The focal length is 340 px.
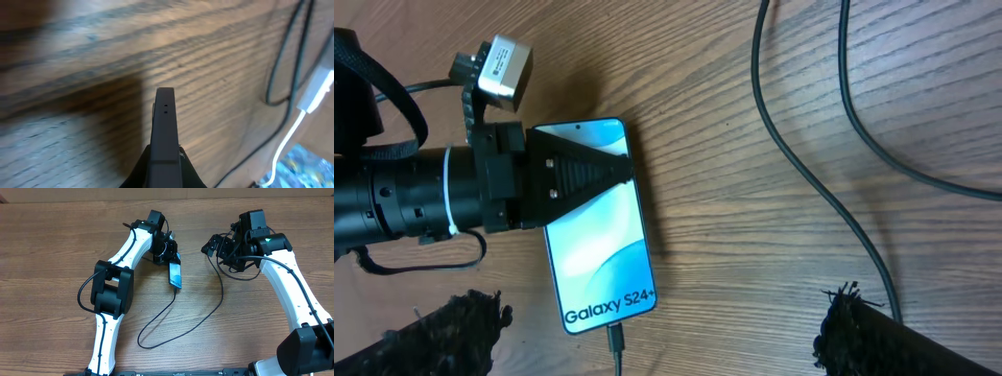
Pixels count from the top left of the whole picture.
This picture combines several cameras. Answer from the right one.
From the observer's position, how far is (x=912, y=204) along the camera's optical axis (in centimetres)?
20.6

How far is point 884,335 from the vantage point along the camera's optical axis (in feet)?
0.232

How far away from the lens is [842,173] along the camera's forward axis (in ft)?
0.730

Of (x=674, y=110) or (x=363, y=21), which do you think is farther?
(x=363, y=21)

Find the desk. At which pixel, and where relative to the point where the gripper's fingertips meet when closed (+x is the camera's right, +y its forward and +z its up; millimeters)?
(753,312), offset (71, 178, -67)

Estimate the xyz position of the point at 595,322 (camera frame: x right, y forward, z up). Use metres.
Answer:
(-0.051, 0.250, -0.100)

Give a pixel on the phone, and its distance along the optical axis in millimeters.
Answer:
[599, 260], 256 millimeters

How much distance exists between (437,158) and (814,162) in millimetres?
245

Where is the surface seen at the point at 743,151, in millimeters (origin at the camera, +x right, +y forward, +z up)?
(59, 254, 26)

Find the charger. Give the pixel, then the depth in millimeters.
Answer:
(808,172), 222 millimeters

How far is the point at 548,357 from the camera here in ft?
1.398

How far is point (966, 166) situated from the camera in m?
0.190

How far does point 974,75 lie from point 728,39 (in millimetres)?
145

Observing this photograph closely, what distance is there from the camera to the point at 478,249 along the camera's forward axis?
466 millimetres

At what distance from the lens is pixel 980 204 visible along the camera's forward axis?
0.190 m

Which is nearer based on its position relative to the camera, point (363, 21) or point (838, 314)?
point (838, 314)

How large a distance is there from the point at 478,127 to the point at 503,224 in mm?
58

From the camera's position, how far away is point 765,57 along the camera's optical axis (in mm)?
235

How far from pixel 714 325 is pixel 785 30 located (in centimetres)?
23.8
